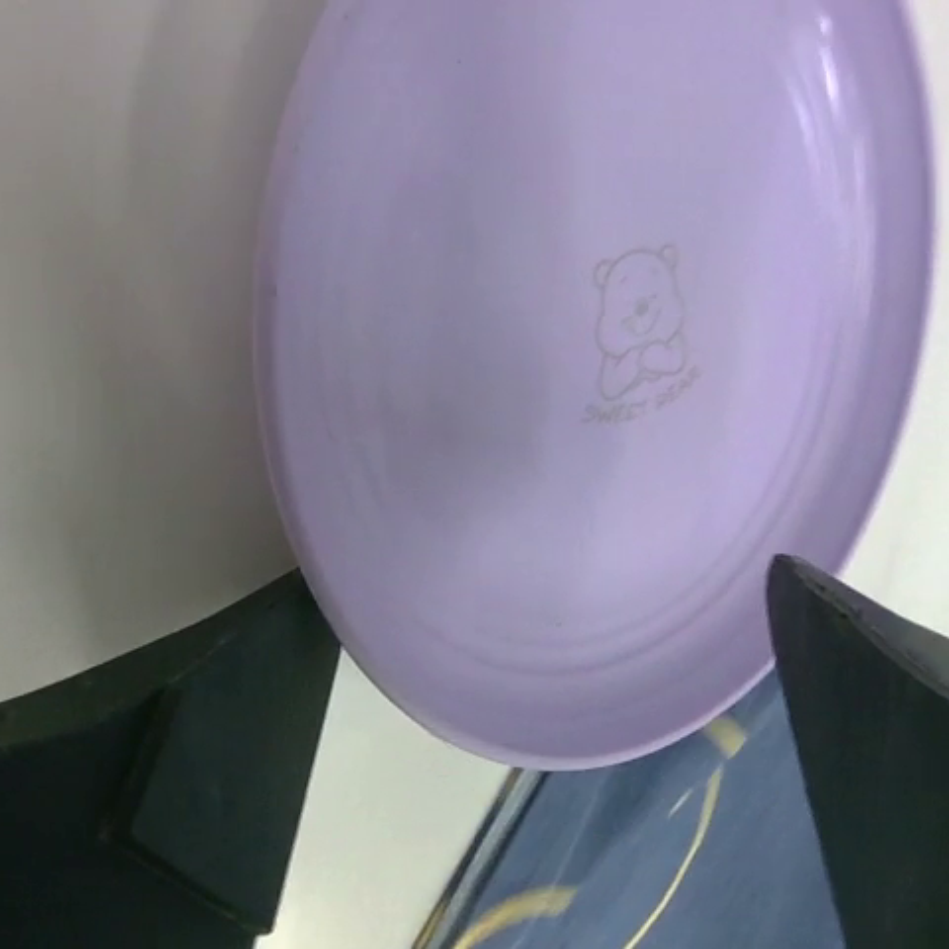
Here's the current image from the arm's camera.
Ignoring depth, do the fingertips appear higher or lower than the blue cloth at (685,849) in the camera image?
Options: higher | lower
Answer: higher
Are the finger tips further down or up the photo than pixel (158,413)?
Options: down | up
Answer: down
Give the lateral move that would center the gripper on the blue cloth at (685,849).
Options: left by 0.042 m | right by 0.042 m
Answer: right by 0.042 m
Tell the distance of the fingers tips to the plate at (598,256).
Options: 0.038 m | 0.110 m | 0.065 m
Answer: 0.065 m
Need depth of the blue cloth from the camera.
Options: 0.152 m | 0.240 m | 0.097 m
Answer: 0.240 m
